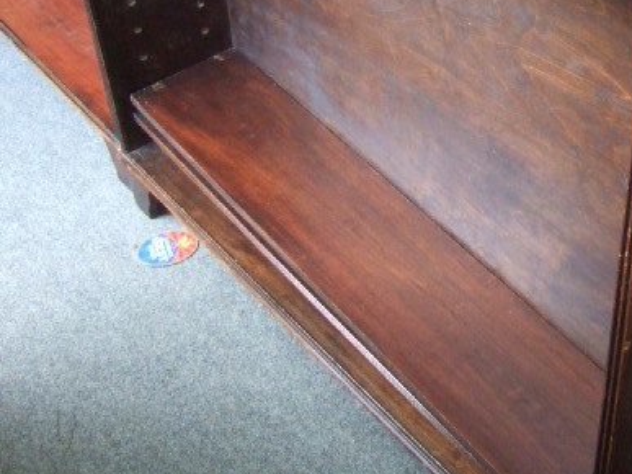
Quick question, how long is the bookcase foot at 136,188? A rough figure will do. 14 centimeters
